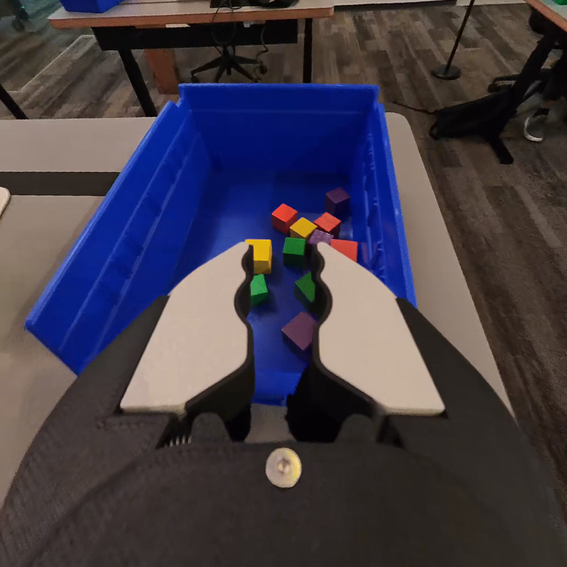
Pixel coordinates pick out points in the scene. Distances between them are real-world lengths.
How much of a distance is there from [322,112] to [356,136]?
49mm

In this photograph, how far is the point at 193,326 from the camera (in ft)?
0.273

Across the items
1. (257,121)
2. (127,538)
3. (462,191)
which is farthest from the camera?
(462,191)

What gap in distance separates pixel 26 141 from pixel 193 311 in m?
0.559

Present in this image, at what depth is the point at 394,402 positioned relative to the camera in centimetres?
6.6

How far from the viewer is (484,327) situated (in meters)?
1.269

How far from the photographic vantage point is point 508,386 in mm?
1147

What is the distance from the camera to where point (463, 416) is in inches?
2.49

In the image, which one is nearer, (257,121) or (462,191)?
(257,121)

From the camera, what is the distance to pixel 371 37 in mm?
2913

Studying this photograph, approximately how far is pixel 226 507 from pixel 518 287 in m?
1.716

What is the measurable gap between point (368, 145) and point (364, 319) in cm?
25.1

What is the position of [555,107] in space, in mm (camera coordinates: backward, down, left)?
(-2096, -1333, -2056)

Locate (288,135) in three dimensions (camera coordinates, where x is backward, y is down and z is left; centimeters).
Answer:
(-33.5, -17.7, -0.6)

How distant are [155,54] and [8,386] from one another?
281.7 cm

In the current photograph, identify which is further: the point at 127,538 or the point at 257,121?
the point at 257,121

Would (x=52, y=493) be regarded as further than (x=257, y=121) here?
No

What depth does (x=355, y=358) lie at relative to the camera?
7.5 centimetres

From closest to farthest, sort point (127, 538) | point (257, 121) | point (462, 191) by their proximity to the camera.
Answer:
1. point (127, 538)
2. point (257, 121)
3. point (462, 191)

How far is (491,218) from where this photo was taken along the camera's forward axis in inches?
62.12

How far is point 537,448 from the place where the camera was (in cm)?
104.5

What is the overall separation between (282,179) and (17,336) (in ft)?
1.045

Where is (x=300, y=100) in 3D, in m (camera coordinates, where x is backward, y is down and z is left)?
(-0.301, -0.198, -0.019)
